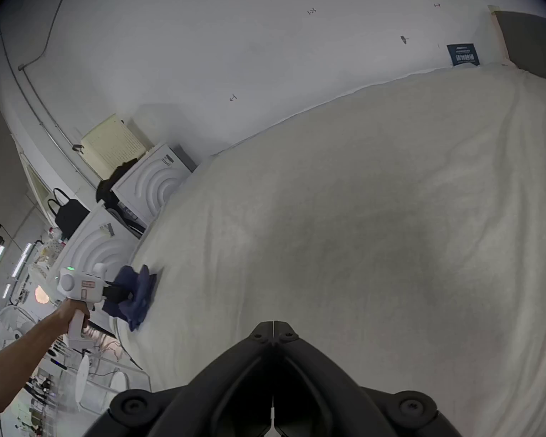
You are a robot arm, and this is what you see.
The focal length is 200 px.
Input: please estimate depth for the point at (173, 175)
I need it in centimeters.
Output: 131.7 centimeters
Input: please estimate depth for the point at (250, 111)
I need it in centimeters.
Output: 112.4 centimeters
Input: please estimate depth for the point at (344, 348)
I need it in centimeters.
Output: 16.2 centimeters
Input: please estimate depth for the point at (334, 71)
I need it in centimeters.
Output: 82.2 centimeters
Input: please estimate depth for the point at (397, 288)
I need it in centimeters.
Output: 17.4 centimeters
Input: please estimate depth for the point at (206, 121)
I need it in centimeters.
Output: 124.6 centimeters
